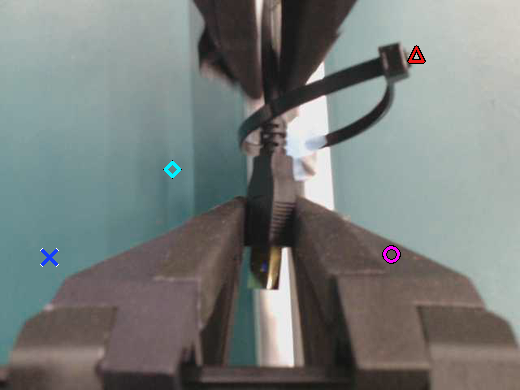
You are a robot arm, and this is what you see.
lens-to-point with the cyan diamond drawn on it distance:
213 mm
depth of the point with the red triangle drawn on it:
227 mm
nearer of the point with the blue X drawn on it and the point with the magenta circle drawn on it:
the point with the magenta circle drawn on it
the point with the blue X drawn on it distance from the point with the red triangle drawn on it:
178 mm
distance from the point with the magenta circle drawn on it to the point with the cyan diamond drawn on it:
136 mm
